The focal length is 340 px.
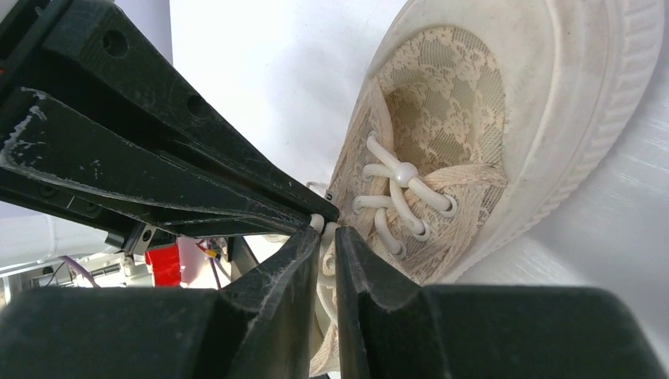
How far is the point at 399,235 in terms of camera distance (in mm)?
144

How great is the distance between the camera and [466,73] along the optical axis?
0.379ft

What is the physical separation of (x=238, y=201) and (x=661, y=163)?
0.15m

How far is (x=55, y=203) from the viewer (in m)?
0.11

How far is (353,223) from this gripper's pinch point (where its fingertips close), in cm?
1.4

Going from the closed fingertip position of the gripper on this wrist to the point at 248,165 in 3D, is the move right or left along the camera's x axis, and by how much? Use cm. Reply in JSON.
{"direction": "left", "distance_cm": 3.1}

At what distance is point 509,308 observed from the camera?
3.2cm

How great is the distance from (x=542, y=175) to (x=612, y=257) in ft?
0.18

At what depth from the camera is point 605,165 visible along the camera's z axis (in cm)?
12.4

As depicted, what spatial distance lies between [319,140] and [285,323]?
0.704 ft

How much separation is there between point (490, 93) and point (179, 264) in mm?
1123

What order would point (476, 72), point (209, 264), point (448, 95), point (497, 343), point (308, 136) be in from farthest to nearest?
point (209, 264) → point (308, 136) → point (448, 95) → point (476, 72) → point (497, 343)

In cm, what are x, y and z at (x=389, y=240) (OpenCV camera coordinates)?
(2.4, 2.2, 14.5)

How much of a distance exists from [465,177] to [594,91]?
42 mm

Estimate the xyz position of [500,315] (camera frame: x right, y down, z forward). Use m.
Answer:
(0.016, 0.012, 0.032)

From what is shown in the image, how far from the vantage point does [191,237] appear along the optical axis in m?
0.17

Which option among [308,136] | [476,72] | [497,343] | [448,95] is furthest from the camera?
[308,136]

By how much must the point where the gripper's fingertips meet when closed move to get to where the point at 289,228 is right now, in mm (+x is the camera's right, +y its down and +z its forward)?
(-16, 0, 2)

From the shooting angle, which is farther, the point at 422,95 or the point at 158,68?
the point at 422,95

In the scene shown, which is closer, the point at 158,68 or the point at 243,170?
the point at 158,68

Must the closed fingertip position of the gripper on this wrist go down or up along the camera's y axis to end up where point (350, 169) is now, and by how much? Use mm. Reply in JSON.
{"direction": "up", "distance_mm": 27}

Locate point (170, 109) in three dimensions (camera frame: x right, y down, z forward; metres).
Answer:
(-0.056, -0.027, 0.118)

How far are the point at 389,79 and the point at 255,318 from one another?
117mm

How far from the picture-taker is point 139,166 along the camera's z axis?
0.370 feet

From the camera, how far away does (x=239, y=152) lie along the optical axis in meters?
0.14

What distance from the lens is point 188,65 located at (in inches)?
22.17

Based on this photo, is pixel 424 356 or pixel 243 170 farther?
pixel 243 170
